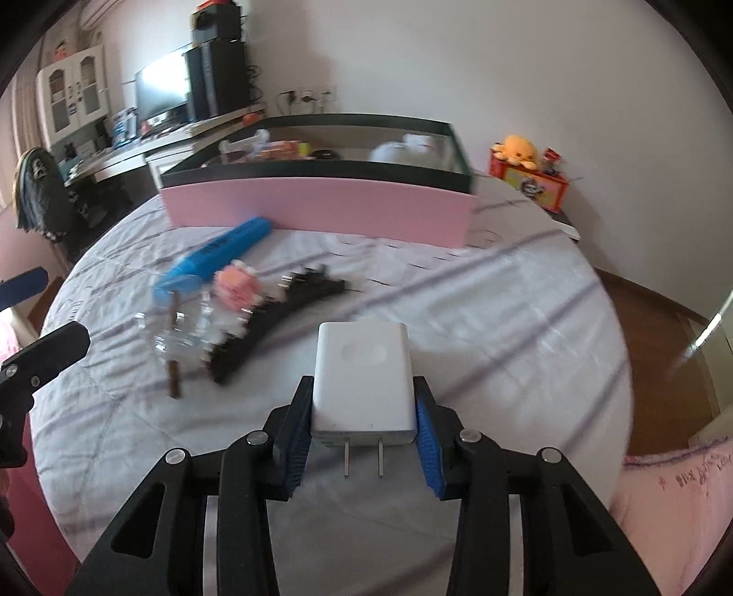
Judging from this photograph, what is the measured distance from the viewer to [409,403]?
9.6cm

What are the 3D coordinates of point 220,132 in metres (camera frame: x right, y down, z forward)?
(-0.559, -0.723, 0.852)

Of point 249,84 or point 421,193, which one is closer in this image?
point 421,193

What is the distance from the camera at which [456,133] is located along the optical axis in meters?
1.003

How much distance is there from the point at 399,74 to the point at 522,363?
1272mm

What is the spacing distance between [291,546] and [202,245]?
0.718 feet

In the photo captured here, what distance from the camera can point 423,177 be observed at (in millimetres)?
166

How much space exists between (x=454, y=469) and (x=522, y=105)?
1372mm

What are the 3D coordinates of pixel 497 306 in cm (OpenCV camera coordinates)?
(8.1, -0.5, 15.5)

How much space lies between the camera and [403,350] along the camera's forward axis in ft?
0.363

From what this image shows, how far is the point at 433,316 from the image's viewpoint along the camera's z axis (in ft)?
0.495

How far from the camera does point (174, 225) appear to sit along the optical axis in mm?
232

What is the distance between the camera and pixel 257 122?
12.68 inches

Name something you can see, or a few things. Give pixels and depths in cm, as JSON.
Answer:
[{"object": "white plug charger", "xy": [361, 375], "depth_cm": 10.3}, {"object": "red box", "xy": [524, 173], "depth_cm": 87.2}]

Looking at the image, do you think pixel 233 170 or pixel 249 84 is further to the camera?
pixel 249 84

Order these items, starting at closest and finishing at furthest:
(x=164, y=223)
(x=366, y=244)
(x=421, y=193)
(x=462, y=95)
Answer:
1. (x=421, y=193)
2. (x=366, y=244)
3. (x=164, y=223)
4. (x=462, y=95)

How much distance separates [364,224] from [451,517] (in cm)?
18.7

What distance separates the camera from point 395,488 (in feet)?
0.303
